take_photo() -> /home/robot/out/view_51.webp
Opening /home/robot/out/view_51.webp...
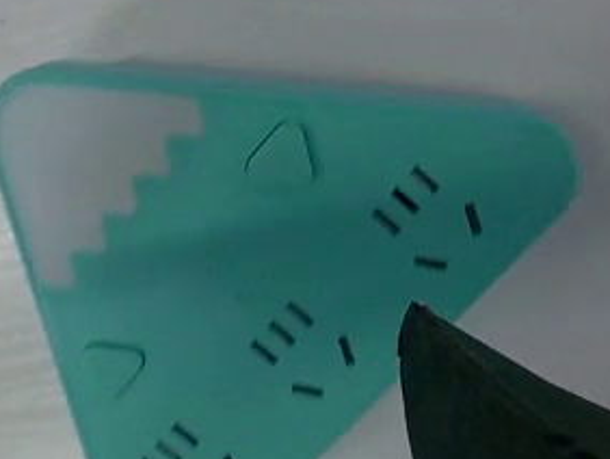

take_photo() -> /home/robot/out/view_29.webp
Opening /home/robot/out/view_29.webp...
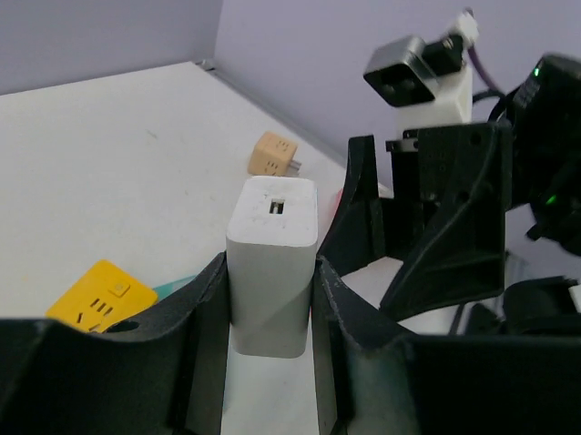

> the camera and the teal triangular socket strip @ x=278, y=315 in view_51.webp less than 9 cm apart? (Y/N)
N.
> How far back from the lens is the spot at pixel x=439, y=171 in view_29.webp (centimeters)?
Approximately 23.5 cm.
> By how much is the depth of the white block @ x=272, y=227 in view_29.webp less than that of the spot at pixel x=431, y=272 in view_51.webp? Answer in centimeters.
7.8 cm.
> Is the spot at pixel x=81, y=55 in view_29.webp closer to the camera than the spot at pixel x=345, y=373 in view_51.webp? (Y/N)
N.
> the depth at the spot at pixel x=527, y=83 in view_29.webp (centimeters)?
Approximately 24.7 cm.
